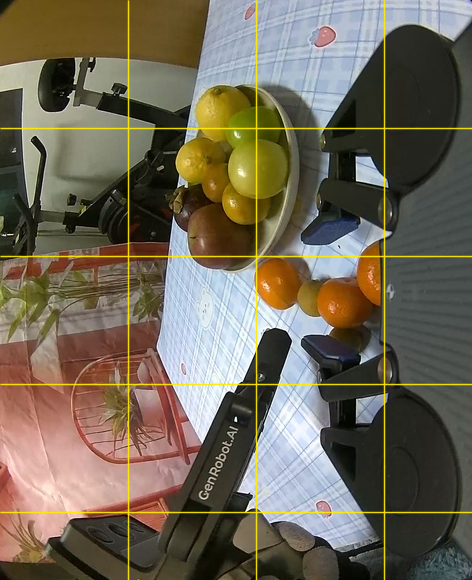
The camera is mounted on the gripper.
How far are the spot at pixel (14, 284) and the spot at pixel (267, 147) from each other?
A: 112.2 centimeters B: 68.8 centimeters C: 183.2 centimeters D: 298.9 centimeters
A
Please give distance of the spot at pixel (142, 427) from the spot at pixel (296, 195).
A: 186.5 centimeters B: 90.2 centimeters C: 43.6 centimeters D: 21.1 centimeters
B
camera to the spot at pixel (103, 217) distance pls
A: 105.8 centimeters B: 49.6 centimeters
A
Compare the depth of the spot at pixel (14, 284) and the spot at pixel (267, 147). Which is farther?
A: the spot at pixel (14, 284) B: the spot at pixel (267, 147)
A
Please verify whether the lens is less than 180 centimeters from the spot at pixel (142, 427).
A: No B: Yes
B
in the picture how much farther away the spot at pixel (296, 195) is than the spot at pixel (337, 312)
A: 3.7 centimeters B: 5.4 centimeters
A
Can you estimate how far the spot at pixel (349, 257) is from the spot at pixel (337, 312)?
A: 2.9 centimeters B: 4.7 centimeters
B
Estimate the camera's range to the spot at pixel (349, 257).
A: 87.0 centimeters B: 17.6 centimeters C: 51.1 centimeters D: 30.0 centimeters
B
